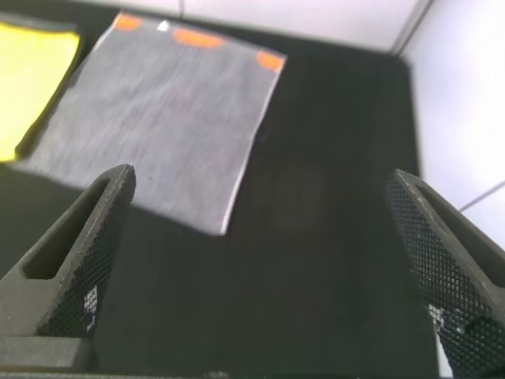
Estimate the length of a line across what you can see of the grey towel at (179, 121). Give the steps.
Physical span: about 30.2 cm
Endpoints: (72, 85), (250, 146)
Span in pixels = sqrt((250 - 72)^2 + (146 - 85)^2) = 188 px
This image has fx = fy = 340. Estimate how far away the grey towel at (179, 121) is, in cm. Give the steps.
Depth = focal length * physical span / span in pixels = 340 * 30.2 / 188 = 54.6 cm
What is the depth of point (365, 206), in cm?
47.3
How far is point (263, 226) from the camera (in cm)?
45.1
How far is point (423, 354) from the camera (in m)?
0.389
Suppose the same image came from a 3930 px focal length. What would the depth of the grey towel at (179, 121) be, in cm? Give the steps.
Depth = focal length * physical span / span in pixels = 3930 * 30.2 / 188 = 631.3 cm
